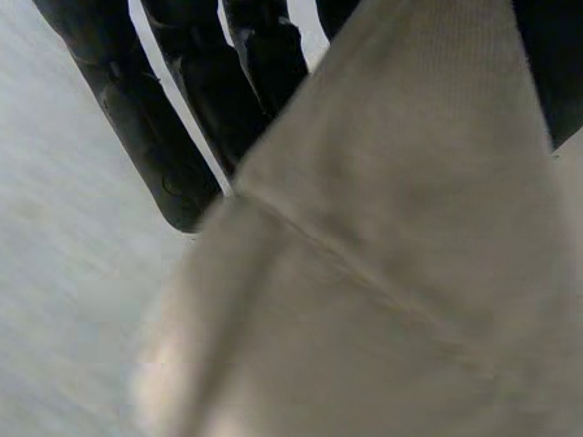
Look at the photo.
point (3,323) range from camera: 0.532 m
point (65,197) depth estimate: 0.572 m
camera depth of point (35,413): 0.523 m
line length point (35,136) to point (35,413): 0.291 m
depth to point (111,436): 0.534 m
point (111,436) → point (113,261) length: 0.182 m
lens-to-point (35,136) distance: 0.578 m
